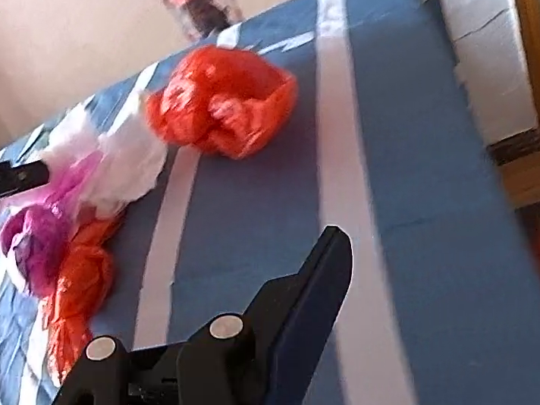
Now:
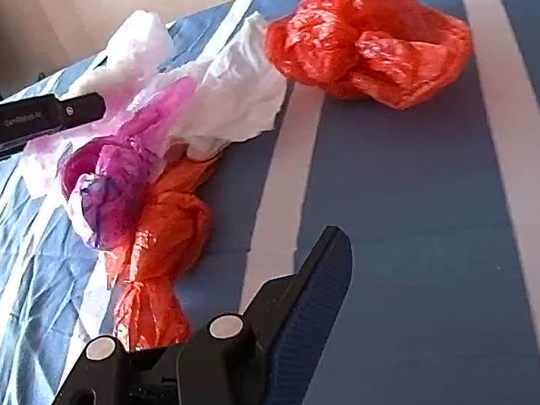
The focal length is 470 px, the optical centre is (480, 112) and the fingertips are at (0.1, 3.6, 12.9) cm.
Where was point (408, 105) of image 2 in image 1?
[244, 155]
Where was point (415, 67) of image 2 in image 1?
[248, 122]
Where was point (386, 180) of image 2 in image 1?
[238, 220]
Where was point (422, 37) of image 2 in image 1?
[260, 94]
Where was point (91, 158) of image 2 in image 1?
[20, 222]
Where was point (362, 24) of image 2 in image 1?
[214, 89]
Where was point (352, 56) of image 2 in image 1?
[207, 117]
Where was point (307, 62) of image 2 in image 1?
[176, 126]
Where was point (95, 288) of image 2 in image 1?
[37, 334]
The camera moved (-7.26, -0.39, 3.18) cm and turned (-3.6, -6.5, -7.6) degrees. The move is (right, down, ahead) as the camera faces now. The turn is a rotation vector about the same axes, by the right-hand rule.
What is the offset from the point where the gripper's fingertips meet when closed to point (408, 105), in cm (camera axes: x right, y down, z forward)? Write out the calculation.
Same point in image 1: (244, 155)
Lens distortion: too large to triangulate
Estimated depth ≈ 23.2 cm
Right of the camera = (x − centre x) × depth / focal length = (408 − 480) × 23.2 / 470 = -3.6 cm
Down from the camera = (y − centre y) × depth / focal length = (105 − 112) × 23.2 / 470 = -0.3 cm
Offset = (right, down, depth) − fingertips = (-3.6, -0.3, 23.2) − (0.1, 3.6, 12.9) = (-3.7, -3.9, 10.3) cm
Would closing now pinch that exact spot? no
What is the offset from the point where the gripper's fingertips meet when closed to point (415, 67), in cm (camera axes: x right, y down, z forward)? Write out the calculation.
Same point in image 1: (248, 122)
Lens distortion: too large to triangulate
Estimated depth ≈ 23.4 cm
Right of the camera = (x − centre x) × depth / focal length = (415 − 480) × 23.4 / 470 = -3.2 cm
Down from the camera = (y − centre y) × depth / focal length = (67 − 112) × 23.4 / 470 = -2.2 cm
Offset = (right, down, depth) − fingertips = (-3.2, -2.2, 23.4) − (0.1, 3.6, 12.9) = (-3.3, -5.8, 10.5) cm
Would closing now pinch that exact spot? no
